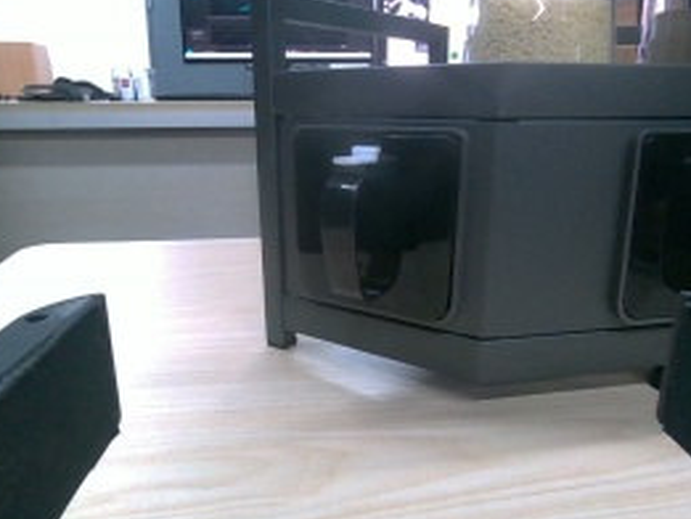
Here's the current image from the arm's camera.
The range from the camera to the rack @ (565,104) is 0.19 m.
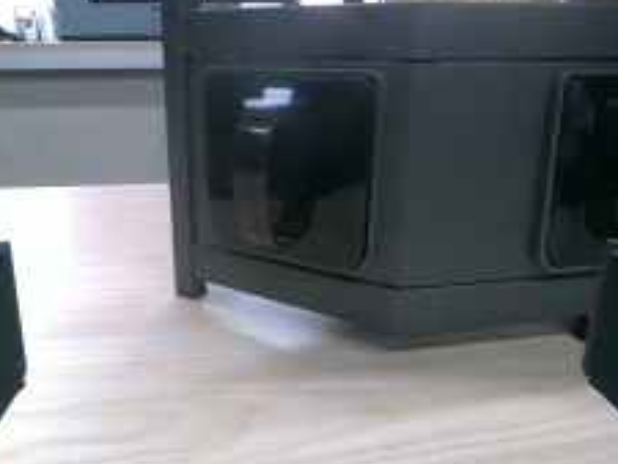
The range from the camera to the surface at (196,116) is 0.22 m.
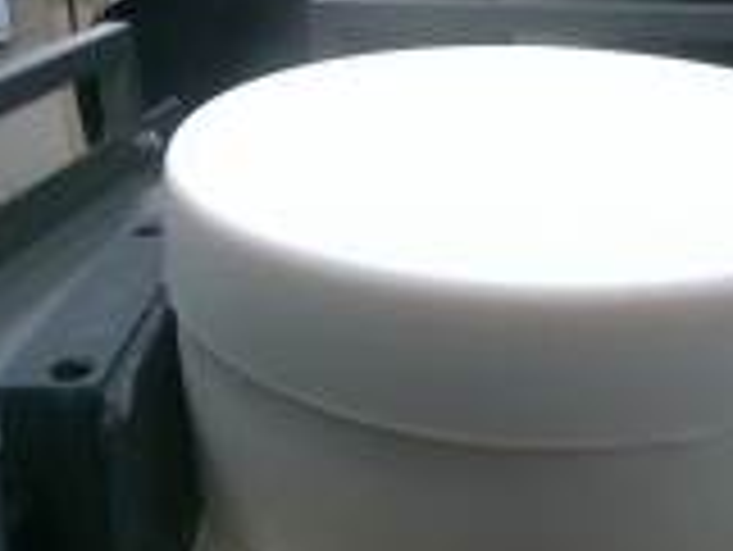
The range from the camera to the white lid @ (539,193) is 0.07 m.
